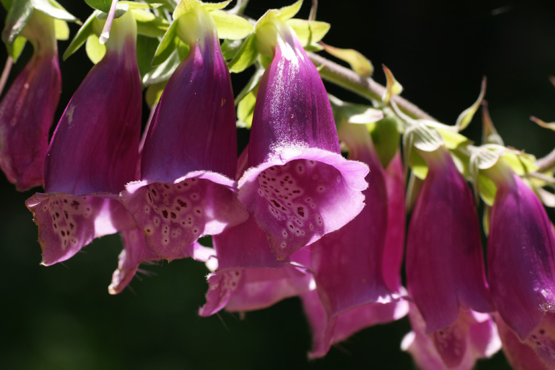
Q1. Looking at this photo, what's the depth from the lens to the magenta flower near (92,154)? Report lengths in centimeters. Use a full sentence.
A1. Seen from the camera, the magenta flower near (92,154) lies at a depth of 13.9 cm.

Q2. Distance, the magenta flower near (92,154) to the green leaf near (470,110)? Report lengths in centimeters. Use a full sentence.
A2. Taking depth into account, the magenta flower near (92,154) and the green leaf near (470,110) are 8.6 cm apart.

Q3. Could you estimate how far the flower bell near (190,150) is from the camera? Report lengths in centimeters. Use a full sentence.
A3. The flower bell near (190,150) has a depth from the camera of 13.5 cm.

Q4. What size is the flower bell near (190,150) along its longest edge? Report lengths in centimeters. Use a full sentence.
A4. The overall length of the flower bell near (190,150) works out to 4.3 cm.

